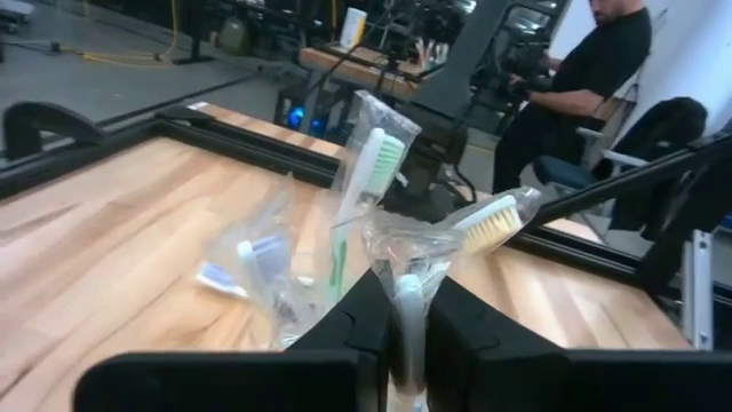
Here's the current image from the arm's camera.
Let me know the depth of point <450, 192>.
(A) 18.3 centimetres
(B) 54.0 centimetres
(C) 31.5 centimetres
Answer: B
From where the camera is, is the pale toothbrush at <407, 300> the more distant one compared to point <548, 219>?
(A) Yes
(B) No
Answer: B
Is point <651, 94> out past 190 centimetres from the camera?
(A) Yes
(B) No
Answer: A
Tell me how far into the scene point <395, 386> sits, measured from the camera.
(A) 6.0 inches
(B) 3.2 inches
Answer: B
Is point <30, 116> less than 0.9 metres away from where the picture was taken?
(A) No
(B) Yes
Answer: B
